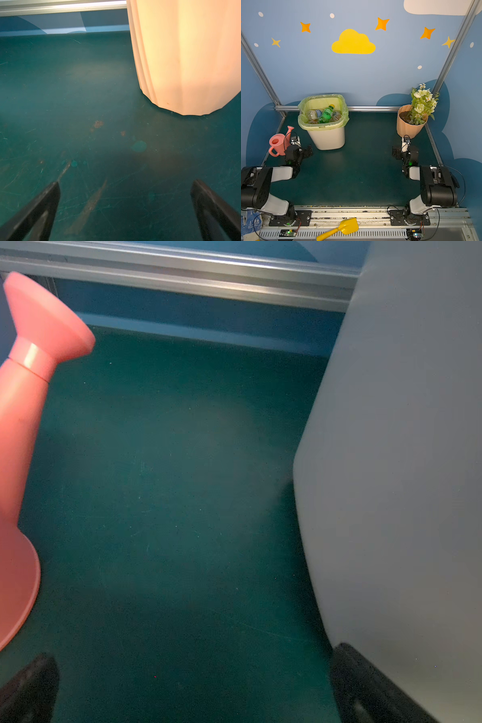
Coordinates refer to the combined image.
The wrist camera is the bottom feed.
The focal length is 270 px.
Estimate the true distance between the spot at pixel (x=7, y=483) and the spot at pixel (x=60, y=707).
Roughly 10.6cm.
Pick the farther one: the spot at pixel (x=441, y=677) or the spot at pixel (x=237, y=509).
The spot at pixel (x=237, y=509) is deeper.
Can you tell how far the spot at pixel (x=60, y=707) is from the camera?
The spot at pixel (x=60, y=707) sits about 11.0cm away.
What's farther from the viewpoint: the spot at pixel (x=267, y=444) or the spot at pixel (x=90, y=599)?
The spot at pixel (x=267, y=444) is deeper.
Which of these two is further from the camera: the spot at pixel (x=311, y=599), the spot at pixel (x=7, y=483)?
The spot at pixel (x=311, y=599) is further.
